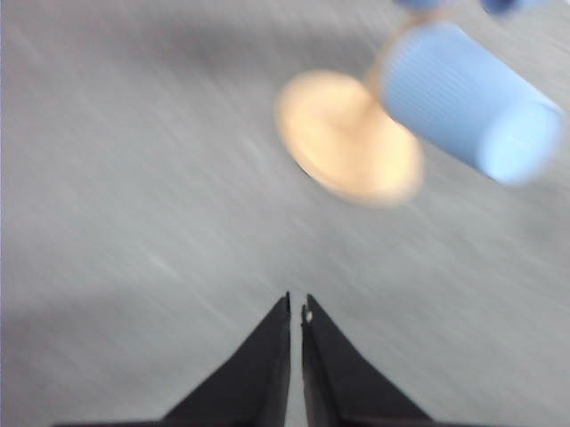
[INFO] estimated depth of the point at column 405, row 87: 29cm
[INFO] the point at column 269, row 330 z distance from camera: 10cm
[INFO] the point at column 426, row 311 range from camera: 36cm
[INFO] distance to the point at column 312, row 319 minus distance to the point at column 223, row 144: -27cm
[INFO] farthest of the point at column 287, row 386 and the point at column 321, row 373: the point at column 287, row 386
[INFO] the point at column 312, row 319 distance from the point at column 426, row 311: 28cm
